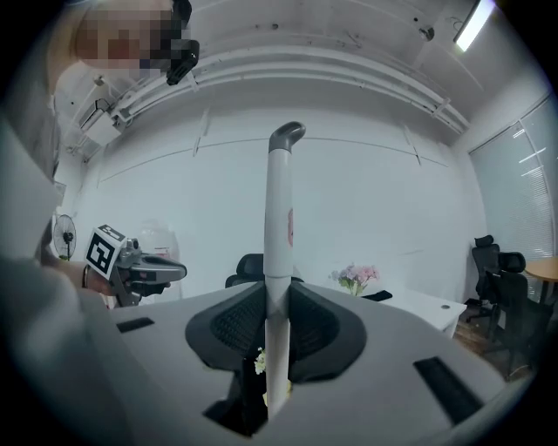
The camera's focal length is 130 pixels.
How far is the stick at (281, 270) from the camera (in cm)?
10.3
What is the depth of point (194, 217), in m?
0.979
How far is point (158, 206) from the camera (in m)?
1.009
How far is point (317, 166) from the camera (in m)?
1.021
